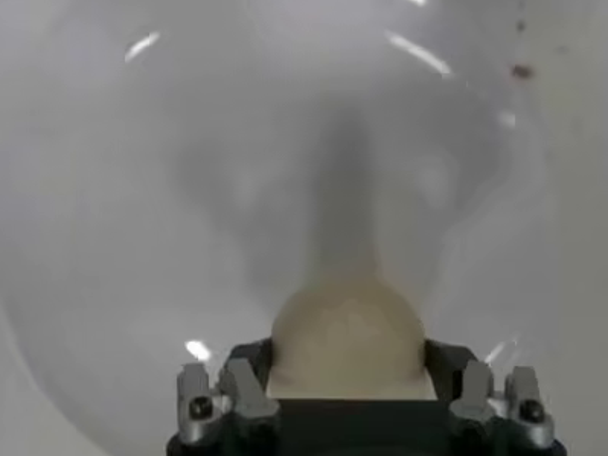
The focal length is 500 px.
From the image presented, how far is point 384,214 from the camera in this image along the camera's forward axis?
0.302 metres

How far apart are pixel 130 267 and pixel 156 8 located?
14.6 cm

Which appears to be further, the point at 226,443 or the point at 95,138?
the point at 95,138

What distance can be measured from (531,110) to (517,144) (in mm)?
34

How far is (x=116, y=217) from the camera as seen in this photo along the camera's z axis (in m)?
0.294

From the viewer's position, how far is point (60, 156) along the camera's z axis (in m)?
0.282

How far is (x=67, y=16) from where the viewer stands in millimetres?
298

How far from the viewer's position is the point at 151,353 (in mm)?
298

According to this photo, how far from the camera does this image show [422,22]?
0.923 ft

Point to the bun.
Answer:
(348, 337)

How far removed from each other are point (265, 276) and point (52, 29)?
19.1 cm

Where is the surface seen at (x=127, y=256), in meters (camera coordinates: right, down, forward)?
(-0.103, 0.017, 0.296)

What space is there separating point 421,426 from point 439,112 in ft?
0.649

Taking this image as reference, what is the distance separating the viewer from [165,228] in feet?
0.974

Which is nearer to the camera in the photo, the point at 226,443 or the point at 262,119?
the point at 226,443

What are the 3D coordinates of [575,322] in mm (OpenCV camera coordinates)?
(173, 60, 309)

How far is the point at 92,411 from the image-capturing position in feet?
0.970
